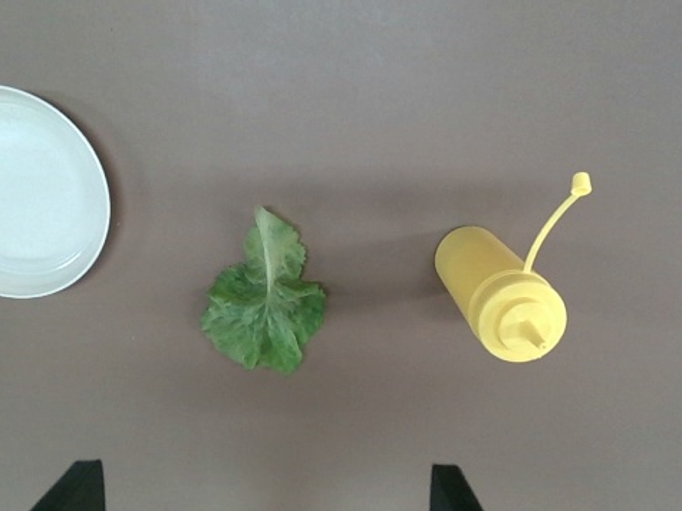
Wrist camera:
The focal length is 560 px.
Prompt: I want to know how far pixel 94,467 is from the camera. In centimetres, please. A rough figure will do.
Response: Approximately 14 cm.

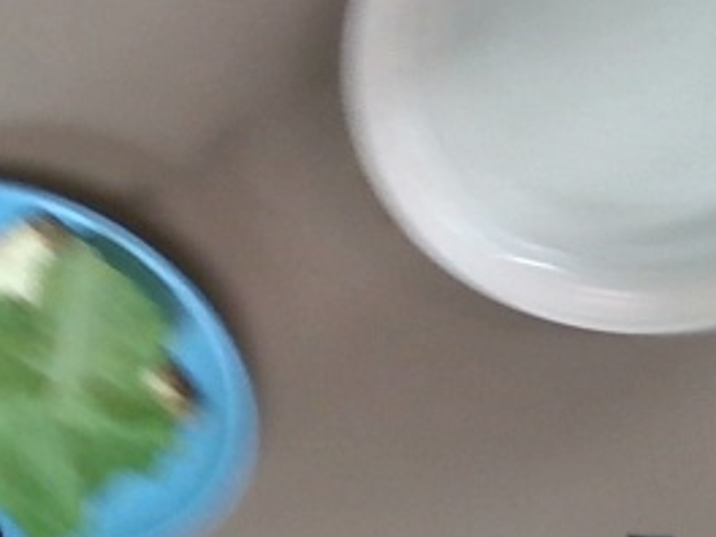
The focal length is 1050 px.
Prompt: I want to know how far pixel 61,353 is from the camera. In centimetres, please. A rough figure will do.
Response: Approximately 42 cm.

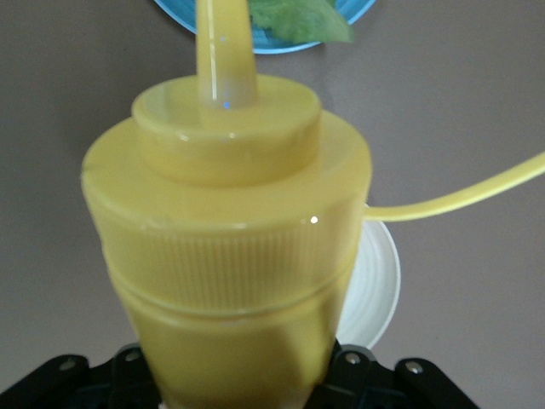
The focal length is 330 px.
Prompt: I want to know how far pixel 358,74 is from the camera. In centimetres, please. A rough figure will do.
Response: Approximately 27 cm.

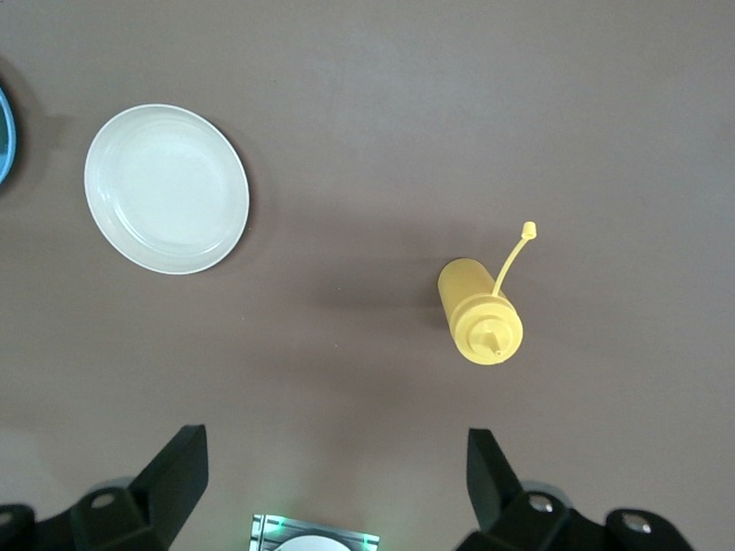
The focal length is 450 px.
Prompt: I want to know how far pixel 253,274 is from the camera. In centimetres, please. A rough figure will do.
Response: Approximately 57 cm.

